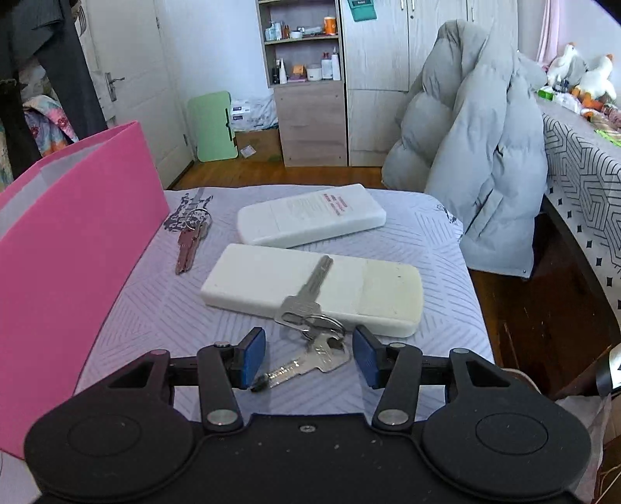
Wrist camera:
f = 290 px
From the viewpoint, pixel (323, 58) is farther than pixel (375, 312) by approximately 129.9 cm.
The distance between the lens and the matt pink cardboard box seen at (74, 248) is 15.4 cm.
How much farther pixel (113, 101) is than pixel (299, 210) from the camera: 96.3 cm.
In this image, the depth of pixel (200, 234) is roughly 25.0 cm.
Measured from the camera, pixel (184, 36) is 148.6 cm away.
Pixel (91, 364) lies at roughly 16.2 cm from the camera.
